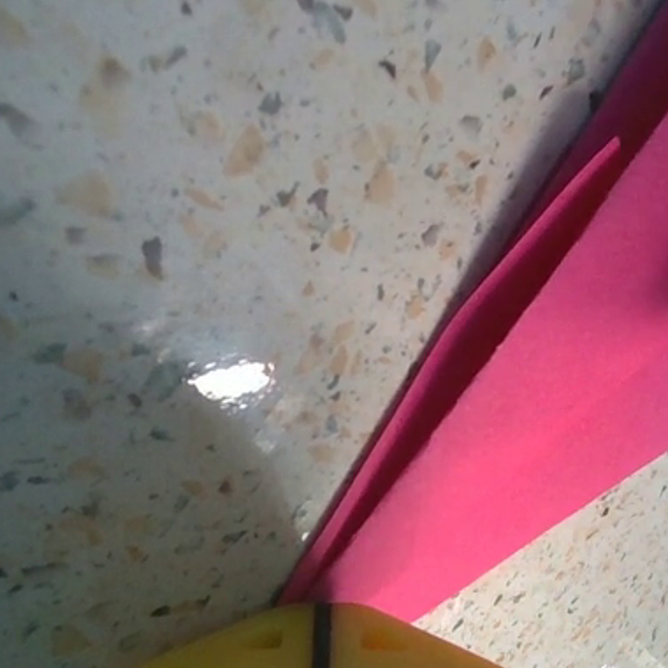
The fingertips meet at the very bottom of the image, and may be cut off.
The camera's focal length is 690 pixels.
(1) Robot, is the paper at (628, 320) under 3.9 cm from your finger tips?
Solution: Nope.
